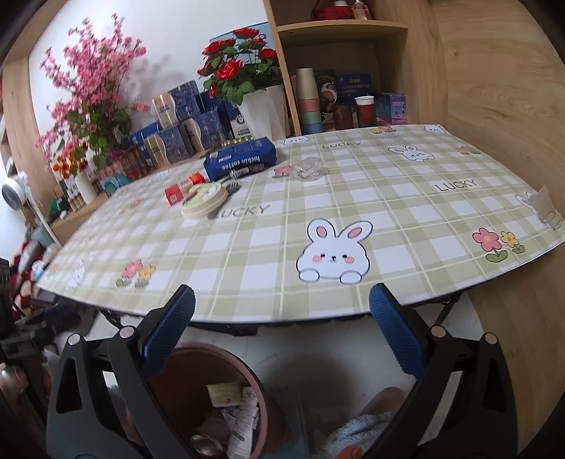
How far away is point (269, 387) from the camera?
0.495 m

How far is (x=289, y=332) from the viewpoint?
0.641 meters

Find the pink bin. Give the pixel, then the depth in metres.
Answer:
(243,367), 0.269 metres

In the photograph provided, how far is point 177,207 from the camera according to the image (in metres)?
0.384

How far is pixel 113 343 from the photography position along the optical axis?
0.052 m

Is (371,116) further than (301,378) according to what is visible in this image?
Yes

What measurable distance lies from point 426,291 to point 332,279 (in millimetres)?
86

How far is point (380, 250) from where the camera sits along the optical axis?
19.7 cm

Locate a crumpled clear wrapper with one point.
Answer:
(307, 168)

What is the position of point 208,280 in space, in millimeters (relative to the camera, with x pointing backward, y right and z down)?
(-215, -78, 57)

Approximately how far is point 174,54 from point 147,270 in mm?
1075

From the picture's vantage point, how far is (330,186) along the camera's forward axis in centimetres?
31.8

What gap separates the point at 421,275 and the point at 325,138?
45.6 cm

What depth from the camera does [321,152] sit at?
44.5 centimetres

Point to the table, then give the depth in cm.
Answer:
(352, 198), 28.0 cm

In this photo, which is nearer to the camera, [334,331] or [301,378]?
[301,378]

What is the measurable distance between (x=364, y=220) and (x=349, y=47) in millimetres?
896

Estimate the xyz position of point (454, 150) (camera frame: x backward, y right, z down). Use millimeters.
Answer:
(-355, 386, -171)

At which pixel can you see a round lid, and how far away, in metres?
(204, 199), 0.329 metres

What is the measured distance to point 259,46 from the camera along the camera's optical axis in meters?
0.533

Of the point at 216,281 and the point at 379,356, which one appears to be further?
the point at 379,356
